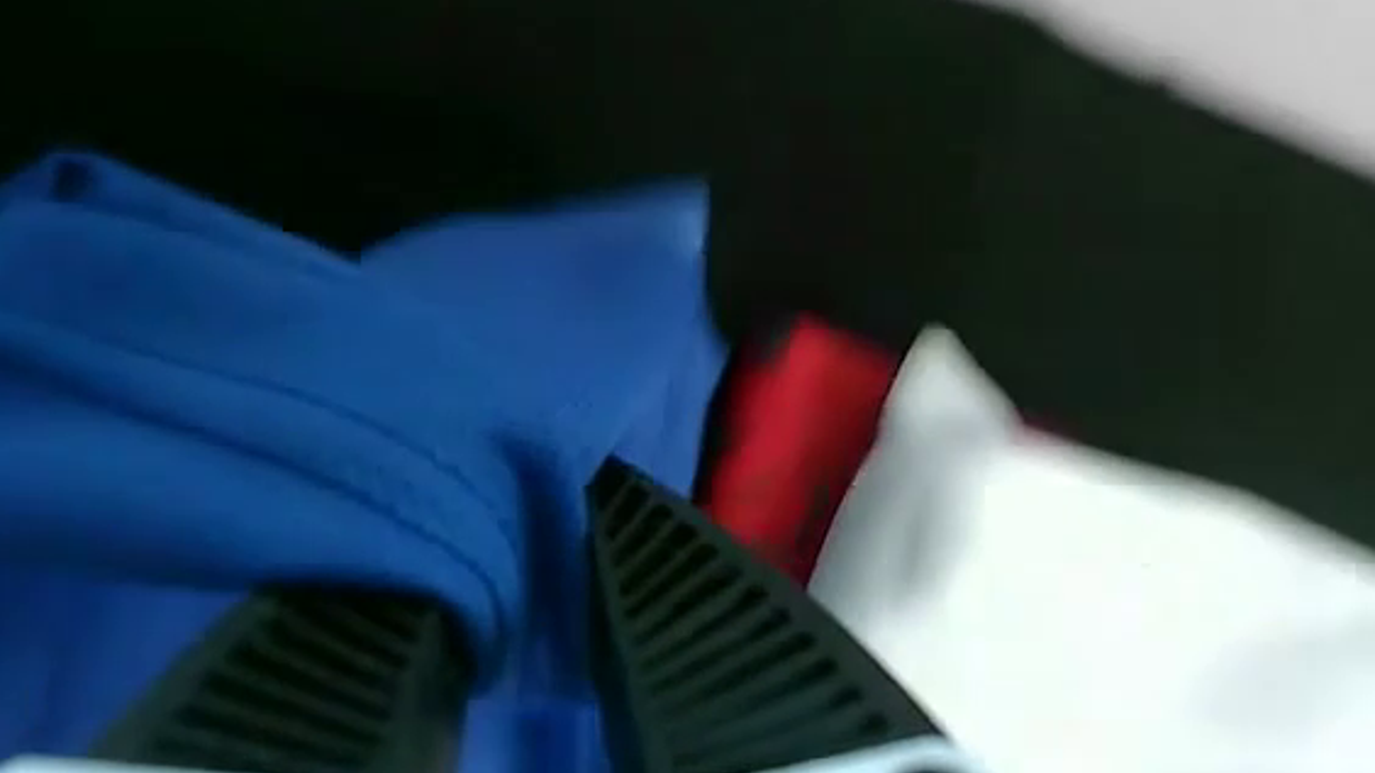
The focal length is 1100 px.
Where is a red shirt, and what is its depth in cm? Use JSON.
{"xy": [791, 423], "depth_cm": 23.9}
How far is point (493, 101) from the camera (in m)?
0.26
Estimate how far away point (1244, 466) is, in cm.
27.7
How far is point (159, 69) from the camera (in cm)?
24.8
